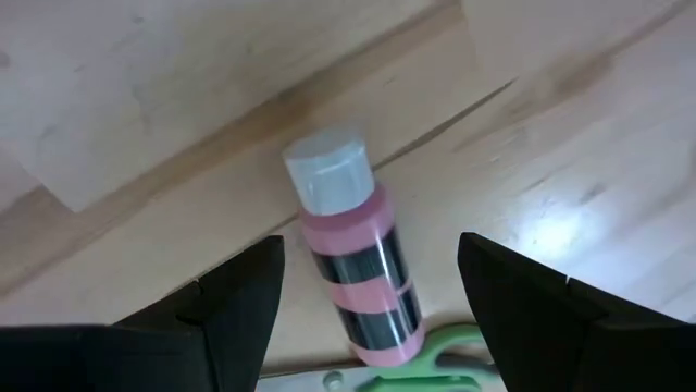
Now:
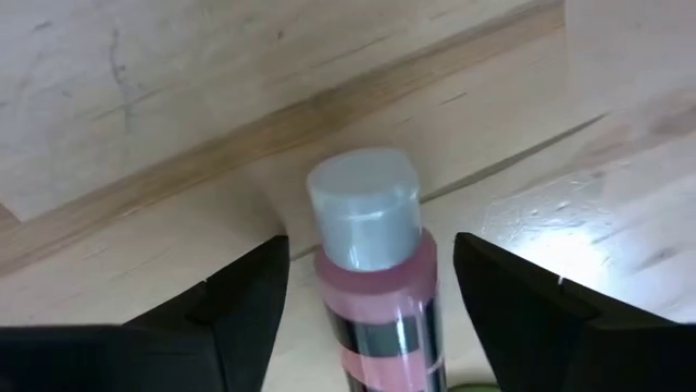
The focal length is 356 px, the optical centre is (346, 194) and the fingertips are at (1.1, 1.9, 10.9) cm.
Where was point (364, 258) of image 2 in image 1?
[332, 203]
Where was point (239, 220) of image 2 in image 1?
[237, 200]
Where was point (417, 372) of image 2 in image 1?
[388, 294]
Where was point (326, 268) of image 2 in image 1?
[306, 218]
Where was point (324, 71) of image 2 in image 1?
[286, 73]
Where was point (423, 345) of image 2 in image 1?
[388, 269]
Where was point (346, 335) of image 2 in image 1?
[329, 271]
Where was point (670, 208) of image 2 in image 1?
[588, 152]
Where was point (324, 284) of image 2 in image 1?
[306, 229]
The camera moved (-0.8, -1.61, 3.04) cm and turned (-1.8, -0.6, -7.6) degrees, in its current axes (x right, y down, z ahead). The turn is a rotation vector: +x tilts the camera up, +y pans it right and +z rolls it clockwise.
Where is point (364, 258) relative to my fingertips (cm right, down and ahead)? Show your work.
Match in image 1: (332, 203)
Lens distortion: small
Corrected for the turn = (332, 203) rotated by (1.8, 0.6, 7.6) degrees = (335, 190)
Disparity in y = 190 - 258 = -68 px
Pixels from centre = 190 - 194 = -4 px
Depth = (focal length * move down - pixels from centre * move ahead) / disparity = (356 * (-1.61) - (-4) * 3.04) / (-68) = (-573.16 - (-12.16)) / (-68) = -561 / (-68) = 8.2 cm
Right of the camera = (x - centre x) * depth / focal length = (364 - 346) * 8.2 / 356 = 0.4 cm
Down from the camera = (y - centre y) * depth / focal length = (258 - 194) * 8.2 / 356 = 1.5 cm
Offset = (right, down, depth) - fingertips = (0.4, 1.5, 8.2) - (1.1, 1.9, 10.9) = (-0.7, -0.4, -2.7) cm
Between the fingers? maybe
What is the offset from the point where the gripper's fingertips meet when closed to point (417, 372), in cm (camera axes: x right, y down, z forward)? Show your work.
Match in image 1: (388, 294)
Lens distortion: small
Corrected for the turn = (388, 294) rotated by (1.8, 0.6, 7.6) degrees = (379, 287)
Disparity in y = 287 - 372 = -85 px
Pixels from centre = 287 - 194 = 93 px
Depth = (focal length * move down - pixels from centre * move ahead) / disparity = (356 * (-1.61) - 93 * 3.04) / (-85) = (-573.16 - 282.72) / (-85) = -855.88 / (-85) = 10.1 cm
Right of the camera = (x - centre x) * depth / focal length = (417 - 346) * 10.1 / 356 = 2.0 cm
Down from the camera = (y - centre y) * depth / focal length = (372 - 194) * 10.1 / 356 = 5.0 cm
Offset = (right, down, depth) - fingertips = (2.0, 5.0, 10.1) - (1.1, 1.9, 10.9) = (0.9, 3.1, -0.8) cm
Between the fingers? no
